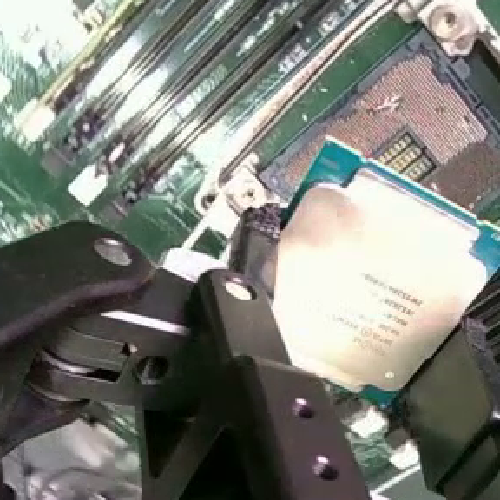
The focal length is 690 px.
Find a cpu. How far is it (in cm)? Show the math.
Pixel: (388, 290)
Edges: (279, 231), (453, 326)
Apparent span = sqrt((453 - 279)^2 + (326 - 231)^2) = 198 px
Actual span: about 4.4 cm
Depth = focal length * actual span / apparent span = 690 * 4.4 / 198 = 15.3 cm
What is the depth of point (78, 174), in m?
0.18
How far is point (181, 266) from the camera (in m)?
0.13
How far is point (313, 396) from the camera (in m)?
0.09
